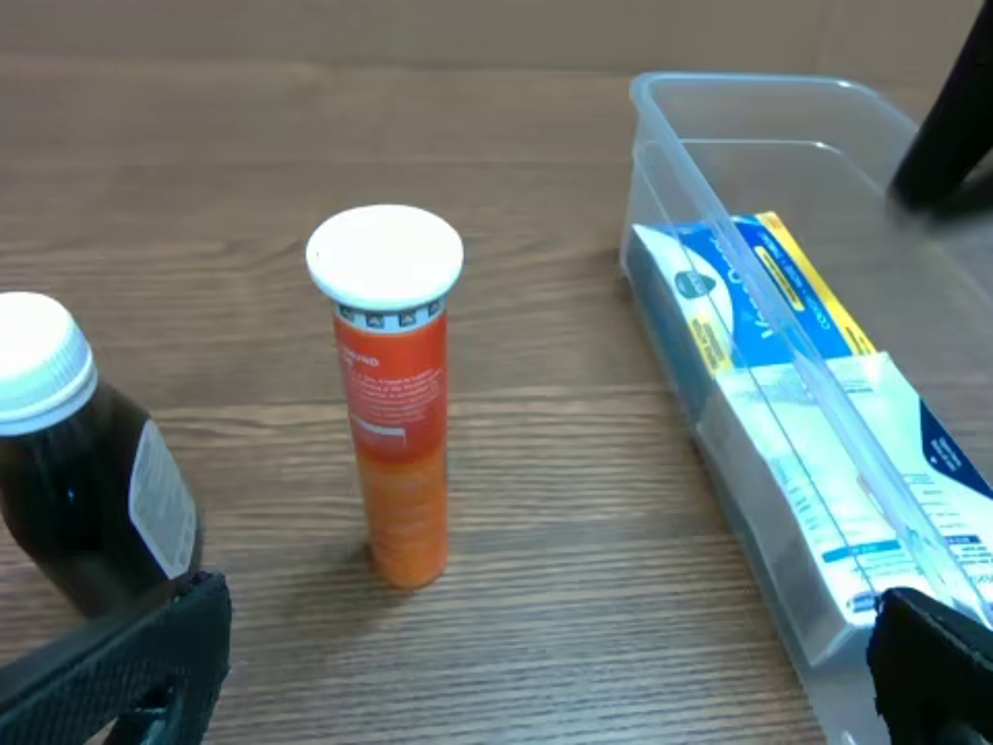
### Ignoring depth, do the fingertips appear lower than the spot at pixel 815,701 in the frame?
no

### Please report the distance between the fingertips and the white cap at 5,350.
0.138 m

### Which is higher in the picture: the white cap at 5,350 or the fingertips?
the white cap at 5,350

